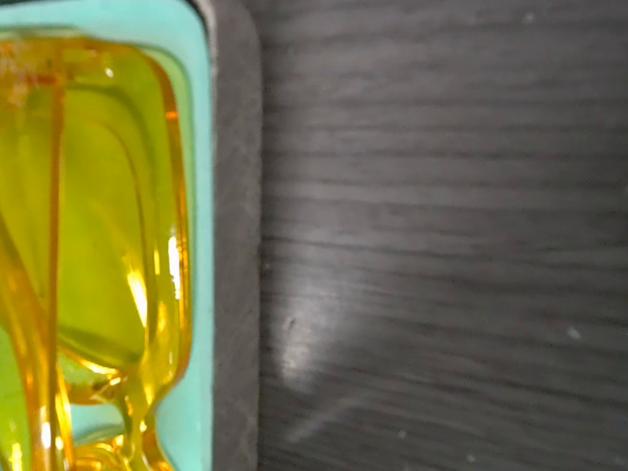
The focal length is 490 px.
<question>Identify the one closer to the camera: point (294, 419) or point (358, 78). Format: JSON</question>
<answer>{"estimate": "point (358, 78)"}</answer>
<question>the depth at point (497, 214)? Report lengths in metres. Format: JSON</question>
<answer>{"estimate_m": 0.073}</answer>
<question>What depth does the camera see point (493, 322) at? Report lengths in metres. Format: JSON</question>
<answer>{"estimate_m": 0.077}</answer>
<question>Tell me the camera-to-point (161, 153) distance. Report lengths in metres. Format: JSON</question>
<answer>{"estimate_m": 0.078}</answer>
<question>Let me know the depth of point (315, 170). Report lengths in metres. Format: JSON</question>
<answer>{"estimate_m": 0.080}</answer>
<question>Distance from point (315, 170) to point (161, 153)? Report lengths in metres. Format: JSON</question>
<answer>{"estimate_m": 0.025}</answer>
